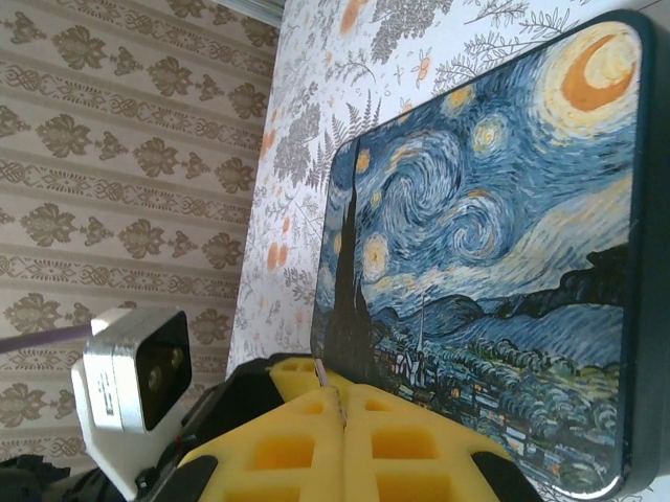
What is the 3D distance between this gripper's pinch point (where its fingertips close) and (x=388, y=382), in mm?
84

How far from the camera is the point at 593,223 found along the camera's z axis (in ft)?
0.344

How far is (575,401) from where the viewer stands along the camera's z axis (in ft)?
0.336

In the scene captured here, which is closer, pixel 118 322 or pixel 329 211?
pixel 118 322

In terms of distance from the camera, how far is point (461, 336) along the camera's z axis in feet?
0.458

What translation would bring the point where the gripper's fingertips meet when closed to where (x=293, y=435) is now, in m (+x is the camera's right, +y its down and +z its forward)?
(-0.009, -0.003, -0.022)

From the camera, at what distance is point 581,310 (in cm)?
10.4

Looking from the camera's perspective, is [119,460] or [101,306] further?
[101,306]

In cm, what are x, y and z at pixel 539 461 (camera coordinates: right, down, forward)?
(5.4, 5.7, 10.8)

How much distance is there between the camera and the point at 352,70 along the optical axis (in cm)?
42.0

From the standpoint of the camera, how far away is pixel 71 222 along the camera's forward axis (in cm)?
64.6

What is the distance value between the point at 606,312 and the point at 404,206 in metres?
0.094

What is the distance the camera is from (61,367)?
0.649m

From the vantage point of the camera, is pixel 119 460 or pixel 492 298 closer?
pixel 492 298

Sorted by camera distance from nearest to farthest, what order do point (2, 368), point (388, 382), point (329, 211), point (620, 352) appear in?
point (620, 352) → point (388, 382) → point (329, 211) → point (2, 368)

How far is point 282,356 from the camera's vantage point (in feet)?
0.826

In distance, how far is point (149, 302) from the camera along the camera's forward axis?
0.704m

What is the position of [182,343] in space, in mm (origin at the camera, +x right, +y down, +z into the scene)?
(-74, 45, 195)

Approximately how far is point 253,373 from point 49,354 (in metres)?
0.587

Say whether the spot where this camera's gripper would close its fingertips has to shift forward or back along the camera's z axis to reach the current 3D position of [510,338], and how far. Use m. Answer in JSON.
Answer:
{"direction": "forward", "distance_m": 0.029}

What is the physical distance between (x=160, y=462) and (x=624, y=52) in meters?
0.238

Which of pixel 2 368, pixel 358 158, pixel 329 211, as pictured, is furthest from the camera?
pixel 2 368

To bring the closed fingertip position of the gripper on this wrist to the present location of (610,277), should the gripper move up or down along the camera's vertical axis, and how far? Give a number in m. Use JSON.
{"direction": "up", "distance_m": 0.029}

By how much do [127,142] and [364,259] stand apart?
2.053ft

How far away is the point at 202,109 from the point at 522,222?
0.716 m

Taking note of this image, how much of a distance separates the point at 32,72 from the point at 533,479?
79.5 cm

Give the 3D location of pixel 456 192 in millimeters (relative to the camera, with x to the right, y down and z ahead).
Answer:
(44, -21, 151)
